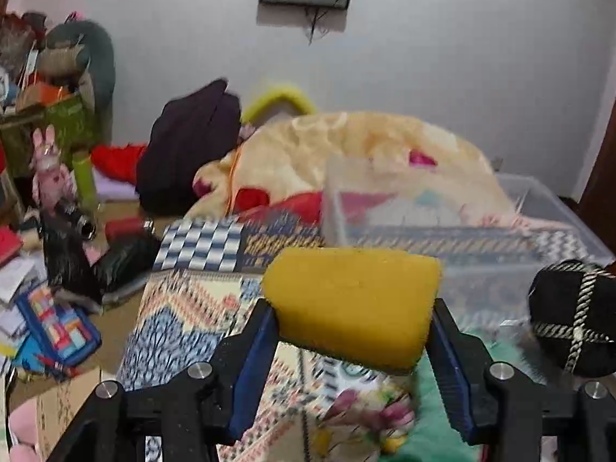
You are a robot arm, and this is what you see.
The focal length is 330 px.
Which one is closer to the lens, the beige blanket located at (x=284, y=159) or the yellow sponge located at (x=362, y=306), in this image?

the yellow sponge

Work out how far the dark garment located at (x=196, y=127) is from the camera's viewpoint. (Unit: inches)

~30.6 in

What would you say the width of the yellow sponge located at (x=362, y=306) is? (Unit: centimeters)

~3.9 cm

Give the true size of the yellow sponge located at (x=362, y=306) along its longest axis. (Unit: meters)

~0.059 m

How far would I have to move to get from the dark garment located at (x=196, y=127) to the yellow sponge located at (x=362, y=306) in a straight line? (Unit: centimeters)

~83.2 cm

